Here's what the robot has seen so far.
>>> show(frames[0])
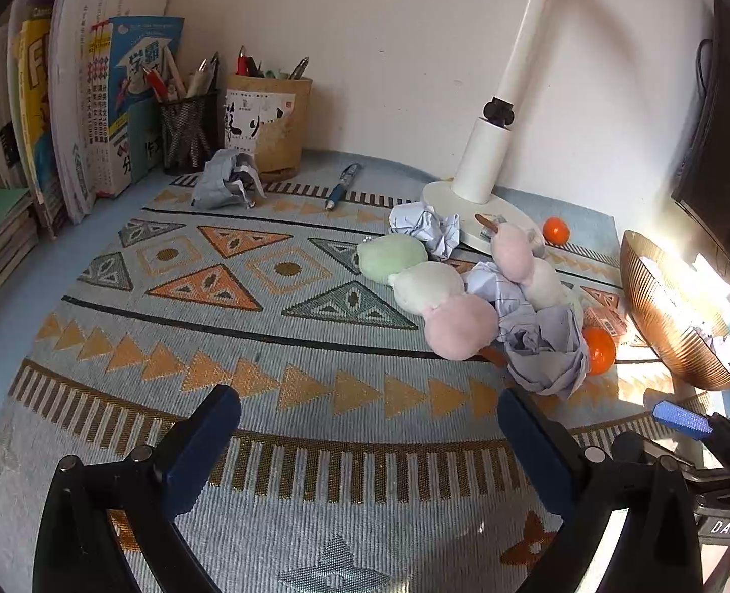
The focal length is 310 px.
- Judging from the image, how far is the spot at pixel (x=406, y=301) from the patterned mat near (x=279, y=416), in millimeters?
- 102 mm
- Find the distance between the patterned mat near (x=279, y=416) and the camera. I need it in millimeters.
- 140 mm
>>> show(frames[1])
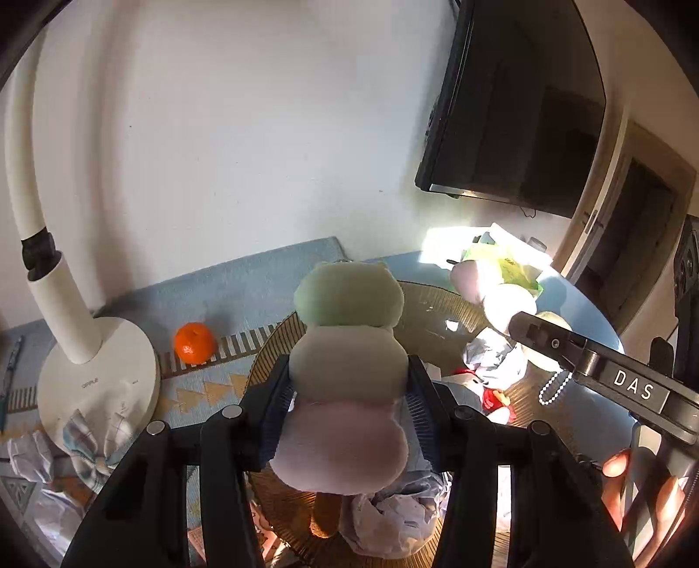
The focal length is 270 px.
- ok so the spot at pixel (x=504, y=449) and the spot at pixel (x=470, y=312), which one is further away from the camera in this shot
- the spot at pixel (x=470, y=312)
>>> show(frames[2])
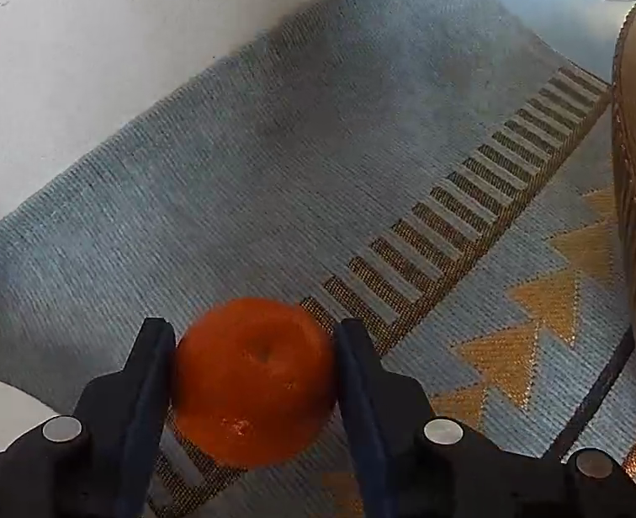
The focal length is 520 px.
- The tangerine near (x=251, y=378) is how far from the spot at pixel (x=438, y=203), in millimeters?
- 106 mm
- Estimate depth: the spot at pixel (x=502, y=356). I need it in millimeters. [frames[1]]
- 208 mm
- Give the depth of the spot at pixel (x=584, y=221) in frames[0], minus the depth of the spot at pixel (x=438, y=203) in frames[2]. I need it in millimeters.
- 236 mm
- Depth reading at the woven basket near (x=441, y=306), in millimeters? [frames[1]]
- 268 mm
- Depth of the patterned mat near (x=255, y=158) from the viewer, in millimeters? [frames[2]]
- 185 mm
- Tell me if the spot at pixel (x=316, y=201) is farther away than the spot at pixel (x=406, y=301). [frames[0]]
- yes
